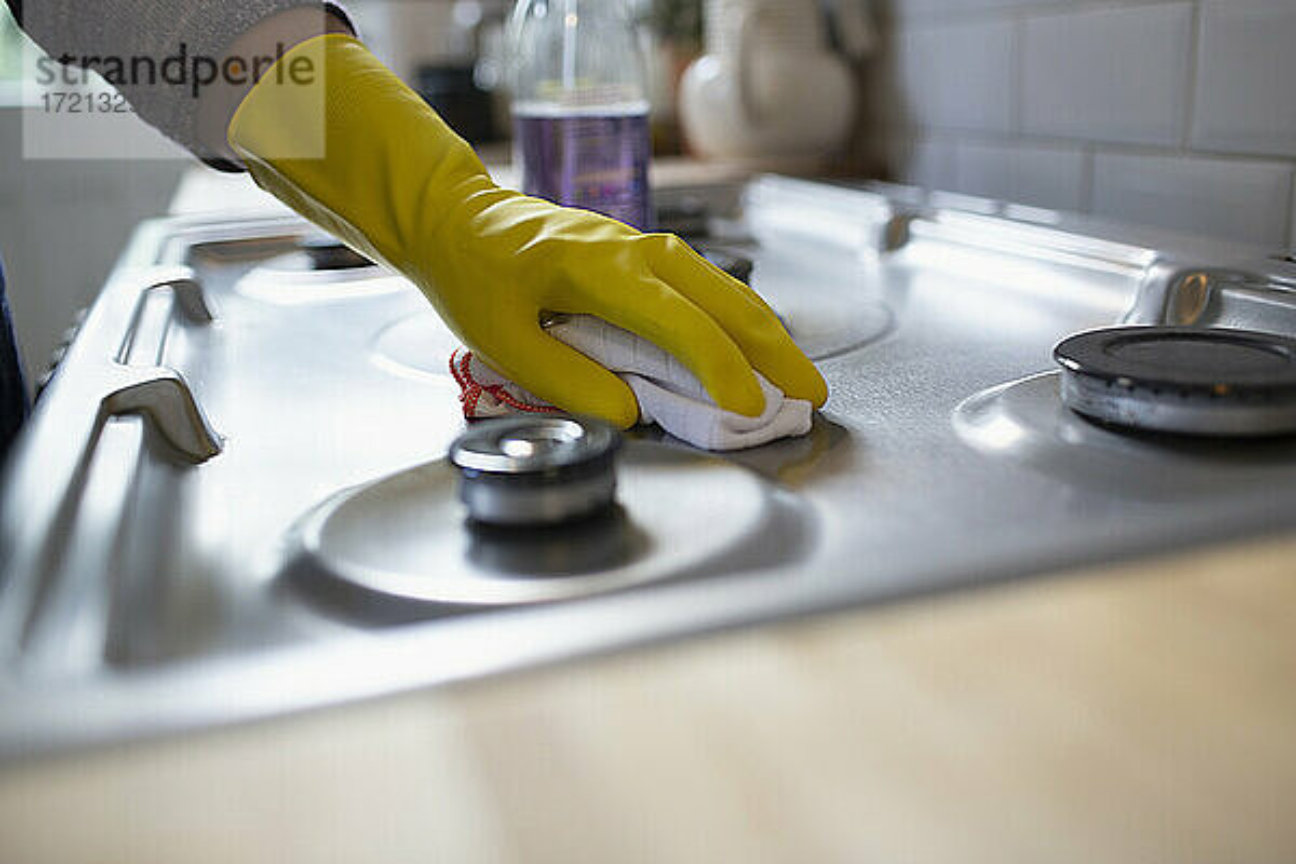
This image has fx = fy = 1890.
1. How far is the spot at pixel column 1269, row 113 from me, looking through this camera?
106.6 centimeters
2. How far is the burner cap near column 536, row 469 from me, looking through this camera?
59.8 centimeters
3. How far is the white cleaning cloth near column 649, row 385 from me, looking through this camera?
72.8 centimeters
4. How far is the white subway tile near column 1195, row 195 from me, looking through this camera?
115.1 centimeters
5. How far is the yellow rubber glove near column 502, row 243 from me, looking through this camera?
76.9 centimeters
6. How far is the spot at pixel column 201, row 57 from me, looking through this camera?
95.5 centimeters
